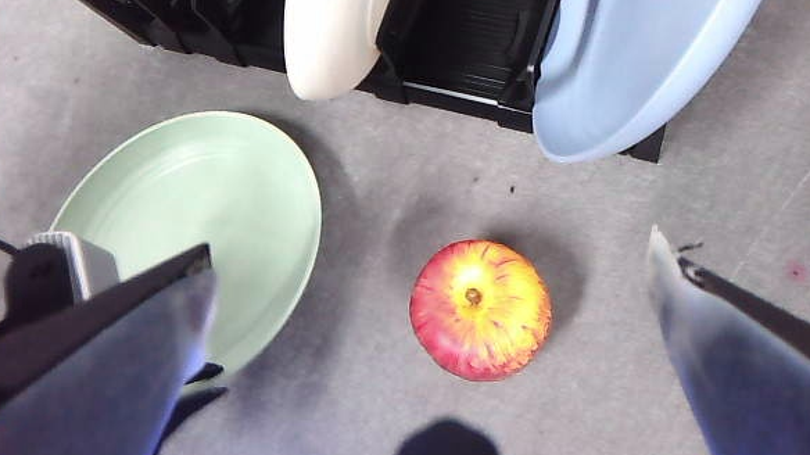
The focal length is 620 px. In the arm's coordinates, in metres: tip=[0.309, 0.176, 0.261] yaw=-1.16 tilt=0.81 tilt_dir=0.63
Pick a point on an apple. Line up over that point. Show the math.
Apple: at (480, 301)
Going straight down, the gripper lands at: (521, 351)
Offset right in the picture ≈ -0.018 m
Offset up in the picture ≈ 0.023 m
Picture right, in the arm's axes = (cos(yaw), sin(yaw)) = (cos(-1.16), sin(-1.16)) = (0.399, -0.917)
Picture up, in the arm's axes = (-sin(yaw), cos(yaw)) = (0.917, 0.399)
Move = offset right × picture right + offset up × picture up = -0.018 × (0.399, -0.917) + 0.023 × (0.917, 0.399) = (0.014, 0.026) m
Goal = tip + move = (0.309, 0.176) + (0.014, 0.026) = (0.323, 0.202) m
Distance to move = √(0.014² + 0.026²) = 0.030 m
Lined up already (within 0.02 m)? 0.030 ≥ 0.02, so no
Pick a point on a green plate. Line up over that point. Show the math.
Green plate: at (222, 181)
Going straight down, the gripper lands at: (521, 351)
Offset right in the picture ≈ -0.207 m
Offset up in the picture ≈ 0.120 m
Picture right, in the arm's axes = (cos(yaw), sin(yaw)) = (cos(-1.16), sin(-1.16)) = (0.399, -0.917)
Picture up, in the arm's axes = (-sin(yaw), cos(yaw)) = (0.917, 0.399)
Move = offset right × picture right + offset up × picture up = -0.207 × (0.399, -0.917) + 0.120 × (0.917, 0.399) = (0.027, 0.238) m
Goal = tip + move = (0.309, 0.176) + (0.027, 0.238) = (0.336, 0.414) m
Distance to move = √(0.027² + 0.238²) = 0.240 m
Lined up already (within 0.02 m)? 0.240 ≥ 0.02, so no
